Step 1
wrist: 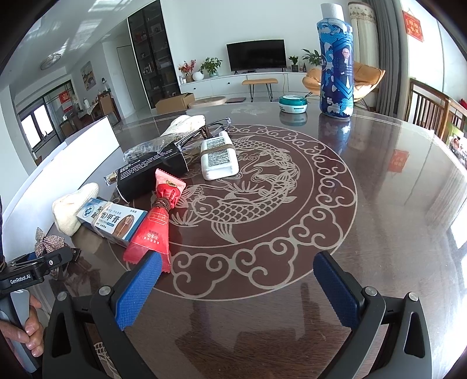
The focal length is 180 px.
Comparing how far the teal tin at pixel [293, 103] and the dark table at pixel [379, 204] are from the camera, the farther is the teal tin.
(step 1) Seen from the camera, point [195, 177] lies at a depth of 242 mm.
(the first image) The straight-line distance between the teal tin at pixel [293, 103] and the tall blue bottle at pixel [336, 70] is 139 mm.
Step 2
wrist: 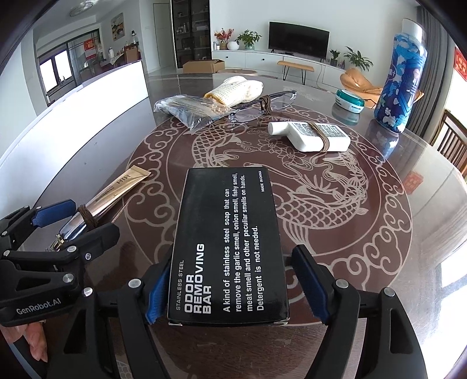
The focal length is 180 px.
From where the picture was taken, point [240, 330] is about 90 mm away.
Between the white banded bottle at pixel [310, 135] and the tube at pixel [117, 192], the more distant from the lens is the white banded bottle.
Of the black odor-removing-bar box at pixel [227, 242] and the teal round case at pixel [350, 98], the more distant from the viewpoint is the teal round case.
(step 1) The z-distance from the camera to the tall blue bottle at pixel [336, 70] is 263 mm.
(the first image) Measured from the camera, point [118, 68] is 2728 mm away.
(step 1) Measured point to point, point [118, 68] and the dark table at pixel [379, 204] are 5103 mm apart.
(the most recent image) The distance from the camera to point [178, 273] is 84 mm.
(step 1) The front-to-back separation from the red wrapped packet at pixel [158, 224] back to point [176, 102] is 2222 mm.
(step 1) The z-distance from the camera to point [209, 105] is 2306 mm.
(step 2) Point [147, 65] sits 2897 mm from the camera.
